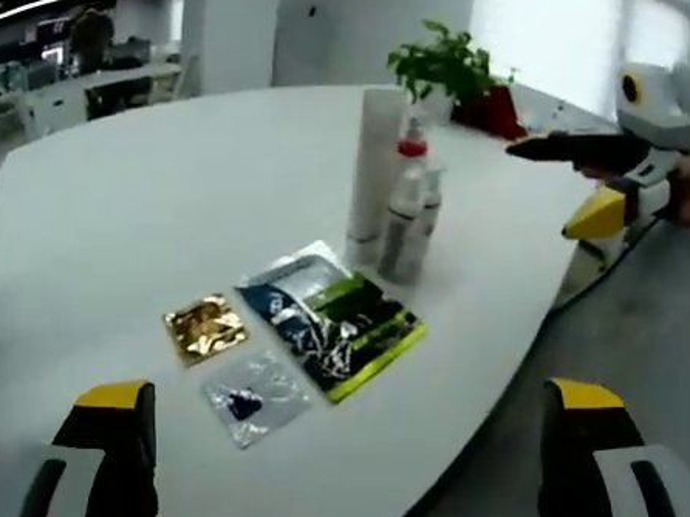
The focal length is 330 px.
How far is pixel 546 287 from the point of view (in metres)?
0.371

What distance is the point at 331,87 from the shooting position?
131.6 centimetres

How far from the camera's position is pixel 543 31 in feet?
5.210

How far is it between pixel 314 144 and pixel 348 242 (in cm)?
38.6

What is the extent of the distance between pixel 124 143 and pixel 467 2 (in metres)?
2.565

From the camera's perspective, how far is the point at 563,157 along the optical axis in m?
0.244

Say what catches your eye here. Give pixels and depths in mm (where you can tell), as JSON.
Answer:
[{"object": "small clear sachet", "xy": [254, 398]}, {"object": "potted green plant", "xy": [450, 68], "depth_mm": 885}]

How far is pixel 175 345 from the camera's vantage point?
0.814 ft

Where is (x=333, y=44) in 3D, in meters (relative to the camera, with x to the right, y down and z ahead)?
(-0.119, -2.142, 2.793)

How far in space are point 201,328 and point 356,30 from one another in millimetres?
3197

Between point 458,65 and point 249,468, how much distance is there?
1.115 meters

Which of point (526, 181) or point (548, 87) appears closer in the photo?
point (526, 181)

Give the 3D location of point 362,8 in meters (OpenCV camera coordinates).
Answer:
(0.165, -2.313, 2.408)

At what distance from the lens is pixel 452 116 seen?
1.094 m

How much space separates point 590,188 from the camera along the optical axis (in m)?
0.774

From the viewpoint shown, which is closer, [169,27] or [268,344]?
[268,344]

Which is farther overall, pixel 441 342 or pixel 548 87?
pixel 548 87

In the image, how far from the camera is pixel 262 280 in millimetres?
323
